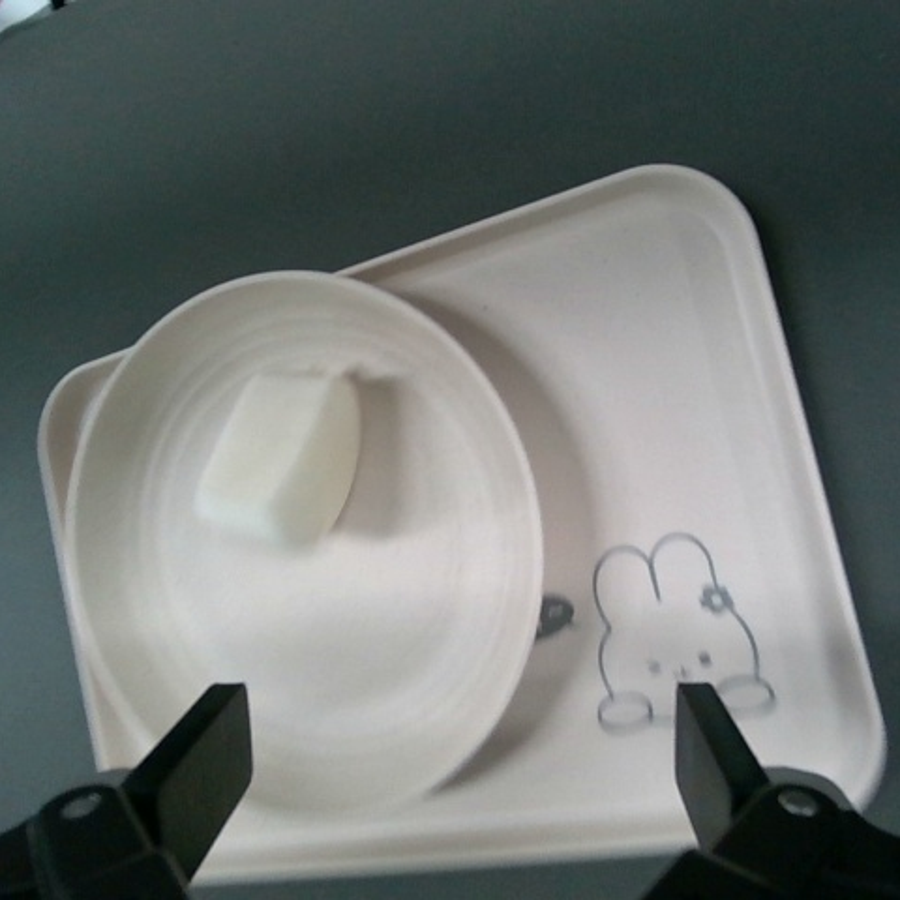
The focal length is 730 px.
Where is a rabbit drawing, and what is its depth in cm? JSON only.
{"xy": [679, 629], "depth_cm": 24.3}
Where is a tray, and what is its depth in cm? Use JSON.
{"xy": [717, 377], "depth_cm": 23.9}
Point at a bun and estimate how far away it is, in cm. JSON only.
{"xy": [282, 458], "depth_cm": 24.9}
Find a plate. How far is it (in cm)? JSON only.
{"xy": [454, 617], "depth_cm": 26.3}
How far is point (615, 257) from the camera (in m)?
0.250
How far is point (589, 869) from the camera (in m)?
0.254
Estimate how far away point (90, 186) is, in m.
0.321
